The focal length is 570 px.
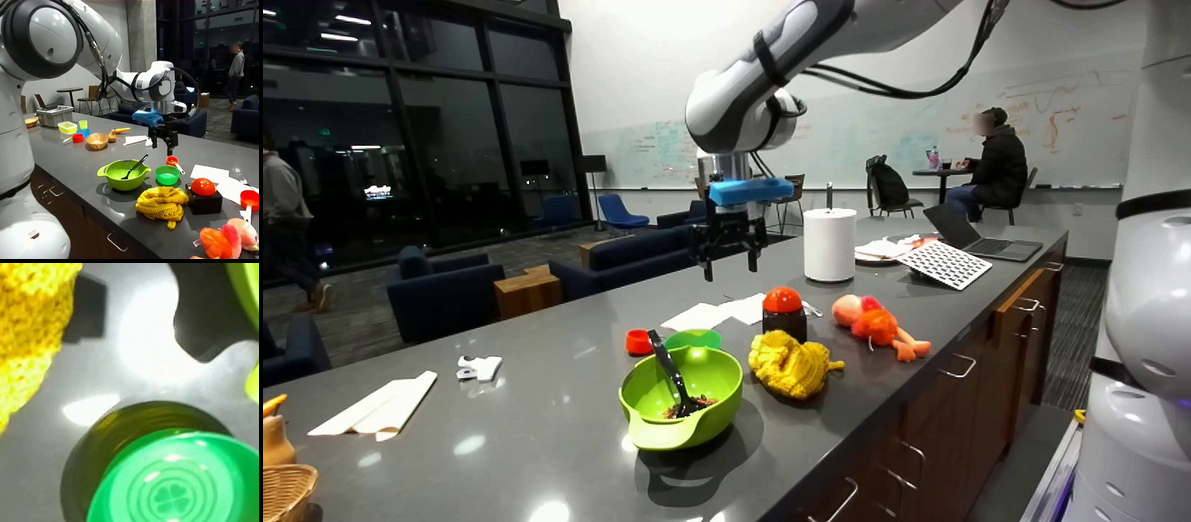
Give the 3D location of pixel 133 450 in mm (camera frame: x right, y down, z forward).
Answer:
(2, 32, 310)

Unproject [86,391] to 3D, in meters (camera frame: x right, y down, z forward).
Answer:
(-0.027, 0.000, 0.352)

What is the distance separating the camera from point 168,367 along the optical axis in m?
0.36

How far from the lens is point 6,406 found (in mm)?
284

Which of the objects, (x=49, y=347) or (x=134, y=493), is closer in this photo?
(x=49, y=347)

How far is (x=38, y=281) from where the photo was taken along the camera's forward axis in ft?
0.91

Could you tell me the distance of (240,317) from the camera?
357mm

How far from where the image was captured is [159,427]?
352 millimetres

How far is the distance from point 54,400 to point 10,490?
0.07 m

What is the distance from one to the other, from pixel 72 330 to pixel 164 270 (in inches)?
2.48

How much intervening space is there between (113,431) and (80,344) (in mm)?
58

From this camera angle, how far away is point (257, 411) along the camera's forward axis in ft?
1.23

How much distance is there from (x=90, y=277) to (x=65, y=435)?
97mm

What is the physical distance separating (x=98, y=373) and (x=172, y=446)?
0.07 metres

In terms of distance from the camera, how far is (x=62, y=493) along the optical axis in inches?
14.39

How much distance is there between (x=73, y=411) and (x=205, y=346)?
8.8 centimetres

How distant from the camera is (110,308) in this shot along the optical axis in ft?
1.12

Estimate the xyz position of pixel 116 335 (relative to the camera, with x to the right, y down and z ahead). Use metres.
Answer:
(-0.009, -0.034, 0.346)

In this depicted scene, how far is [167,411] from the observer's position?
1.181 feet
